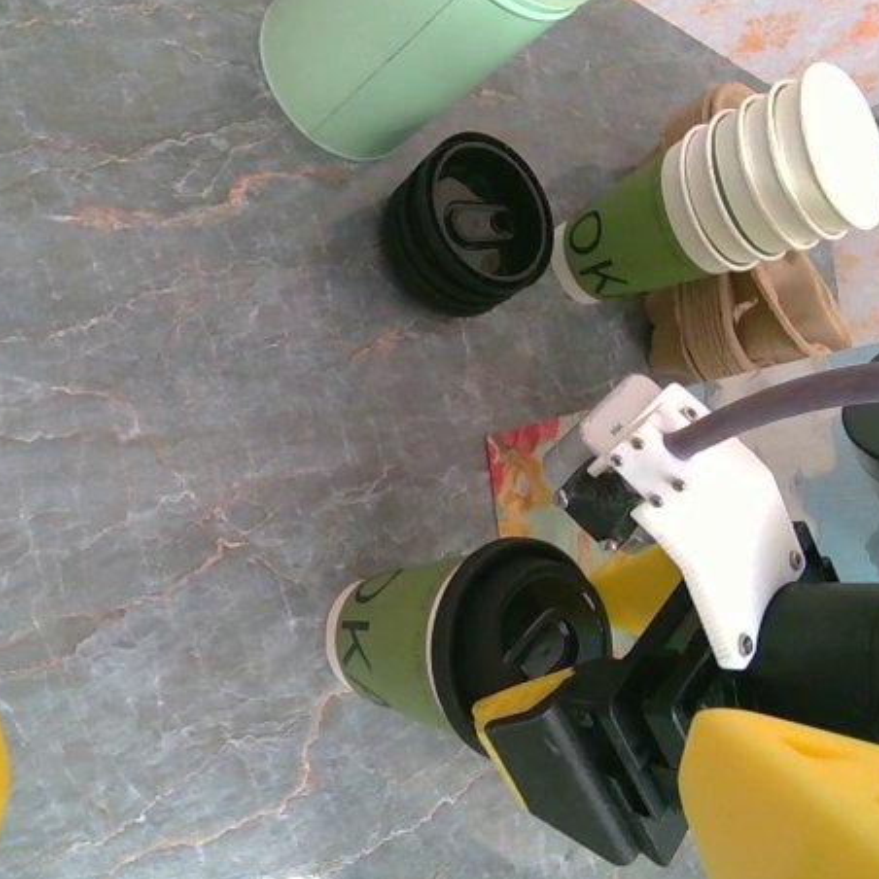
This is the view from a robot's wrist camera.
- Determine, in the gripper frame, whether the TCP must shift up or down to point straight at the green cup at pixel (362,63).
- Up
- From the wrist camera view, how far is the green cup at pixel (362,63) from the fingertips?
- Approximately 0.360m
